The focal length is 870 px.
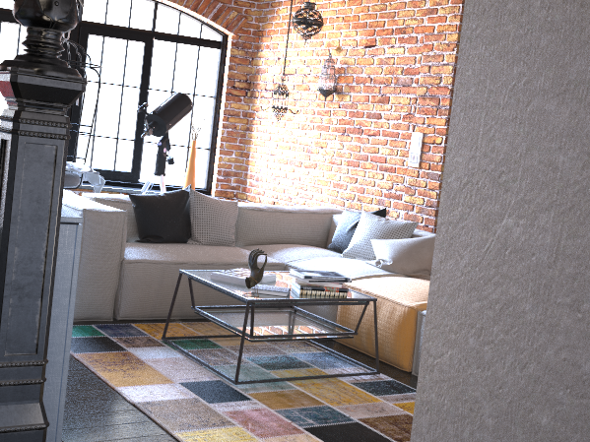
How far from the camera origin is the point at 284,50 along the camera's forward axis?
8112mm

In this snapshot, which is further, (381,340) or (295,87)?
(295,87)

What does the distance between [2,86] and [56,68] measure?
0.55ft

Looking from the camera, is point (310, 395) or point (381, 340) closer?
point (310, 395)

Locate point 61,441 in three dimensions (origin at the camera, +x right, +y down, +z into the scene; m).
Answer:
(-0.83, 0.79, 3.21)

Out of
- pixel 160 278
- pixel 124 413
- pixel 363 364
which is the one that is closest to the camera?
pixel 124 413

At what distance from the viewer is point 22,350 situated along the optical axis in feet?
8.16

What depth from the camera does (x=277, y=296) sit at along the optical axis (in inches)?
167

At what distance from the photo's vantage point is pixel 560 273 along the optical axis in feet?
2.32

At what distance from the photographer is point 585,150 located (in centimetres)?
69

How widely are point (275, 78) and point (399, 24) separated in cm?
185

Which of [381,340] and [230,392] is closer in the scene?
[230,392]

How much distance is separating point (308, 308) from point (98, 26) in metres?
4.35

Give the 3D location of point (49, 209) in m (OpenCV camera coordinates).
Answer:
(-0.68, -0.03, 2.47)

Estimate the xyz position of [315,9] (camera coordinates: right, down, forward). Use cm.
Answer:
(18, -187, 769)

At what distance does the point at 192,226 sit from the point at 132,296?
863 mm

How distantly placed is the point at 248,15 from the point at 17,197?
643cm

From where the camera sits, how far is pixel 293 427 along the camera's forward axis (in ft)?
11.7

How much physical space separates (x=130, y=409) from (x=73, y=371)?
0.57 metres

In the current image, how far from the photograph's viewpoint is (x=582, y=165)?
691mm

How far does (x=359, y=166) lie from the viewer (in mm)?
7029

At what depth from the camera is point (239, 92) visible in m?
8.59

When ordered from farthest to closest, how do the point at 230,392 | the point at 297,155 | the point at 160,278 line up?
the point at 297,155
the point at 160,278
the point at 230,392
